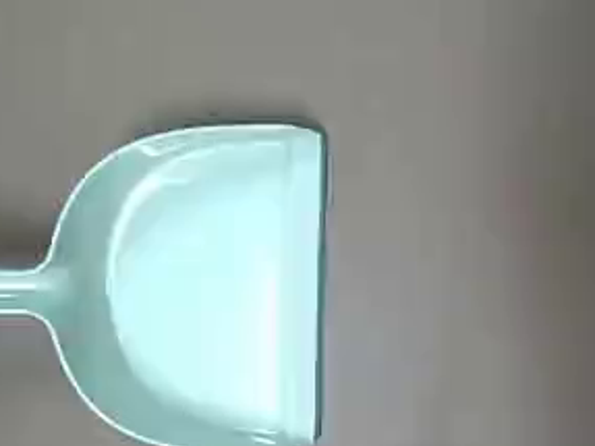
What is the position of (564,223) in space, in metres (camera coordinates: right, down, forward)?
(0.188, -0.001, 0.553)

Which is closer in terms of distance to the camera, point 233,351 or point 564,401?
point 564,401

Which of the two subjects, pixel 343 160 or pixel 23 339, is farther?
pixel 23 339

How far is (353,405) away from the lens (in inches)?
22.90

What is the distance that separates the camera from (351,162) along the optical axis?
1.894 ft

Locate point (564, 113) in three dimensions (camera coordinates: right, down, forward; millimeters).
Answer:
(185, -77, 552)

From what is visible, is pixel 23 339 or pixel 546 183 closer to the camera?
pixel 546 183

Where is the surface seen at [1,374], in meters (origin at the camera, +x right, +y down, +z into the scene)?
(-0.221, 0.115, 0.625)

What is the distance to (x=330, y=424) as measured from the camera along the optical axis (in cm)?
58.5

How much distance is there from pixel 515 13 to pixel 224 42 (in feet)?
0.660

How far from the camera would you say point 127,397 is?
592 millimetres

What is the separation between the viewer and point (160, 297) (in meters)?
0.602

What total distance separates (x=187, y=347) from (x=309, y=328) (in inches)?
3.62

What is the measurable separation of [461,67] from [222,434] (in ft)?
1.031

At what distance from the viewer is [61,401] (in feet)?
2.029

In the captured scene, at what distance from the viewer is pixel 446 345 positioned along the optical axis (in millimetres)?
569

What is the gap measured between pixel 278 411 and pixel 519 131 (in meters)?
0.266

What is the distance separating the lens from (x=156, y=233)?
60.1cm

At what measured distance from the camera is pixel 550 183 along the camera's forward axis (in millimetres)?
555

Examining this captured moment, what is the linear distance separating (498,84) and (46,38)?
0.318 metres

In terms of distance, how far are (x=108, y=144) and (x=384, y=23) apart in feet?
0.699
